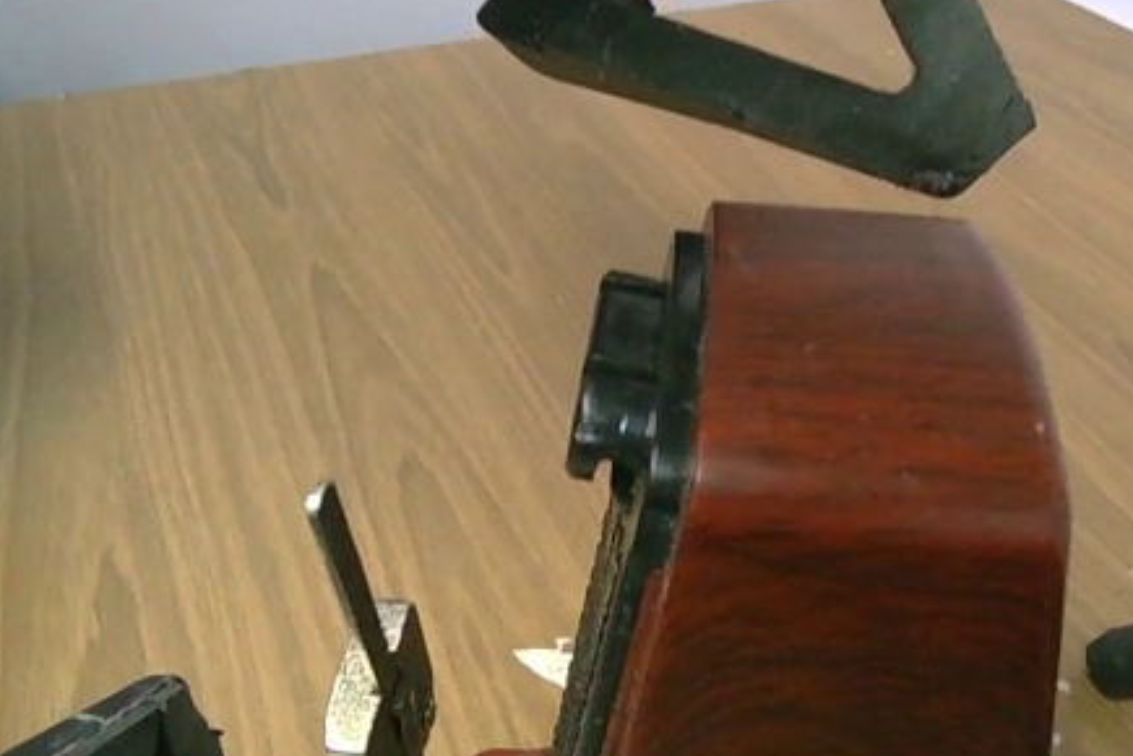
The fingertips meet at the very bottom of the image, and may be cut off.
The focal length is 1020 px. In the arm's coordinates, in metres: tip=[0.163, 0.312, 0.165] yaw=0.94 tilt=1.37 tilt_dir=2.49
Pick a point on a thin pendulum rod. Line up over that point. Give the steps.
Thin pendulum rod: pixel (378, 666)
Going straight down, the gripper lands at: (699, 732)
Error right in the picture ≈ -0.029 m
Error up in the picture ≈ 0.000 m
Picture right, in the arm's axes = (cos(yaw), sin(yaw)) = (cos(0.94), sin(0.94)) = (0.590, 0.808)
Picture up, in the arm's axes = (-sin(yaw), cos(yaw)) = (-0.808, 0.590)
Move = error right * picture right + error up * picture up = -0.029 * (0.590, 0.808) + 0.000 * (-0.808, 0.590) = (-0.017, -0.023) m
New position = tip + move = (0.163, 0.312) + (-0.017, -0.023) = (0.146, 0.289) m
Length of the move = sqrt((-0.017)^2 + (-0.023)^2) = 0.029 m
Lined up before moving (within 0.02 m)? 0.029 >= 0.02, so no
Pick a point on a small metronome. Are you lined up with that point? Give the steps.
Small metronome: pixel (860, 613)
Going straight down, the gripper lands at: (699, 732)
Error right in the picture ≈ 0.007 m
Error up in the picture ≈ -0.012 m, after correcting for the viewing angle (in raw pixels, the point is above the landing spot)
Picture right, in the arm's axes = (cos(yaw), sin(yaw)) = (cos(0.94), sin(0.94)) = (0.590, 0.808)
Picture up, in the arm's axes = (-sin(yaw), cos(yaw)) = (-0.808, 0.590)
Move = error right * picture right + error up * picture up = 0.007 * (0.590, 0.808) + (-0.012) * (-0.808, 0.590) = (0.014, -0.001) m
New position = tip + move = (0.163, 0.312) + (0.014, -0.001) = (0.177, 0.311) m
Length of the move = sqrt(0.014^2 + (-0.001)^2) = 0.014 m
Lined up (within 0.02 m)? 0.014 < 0.02, so yes
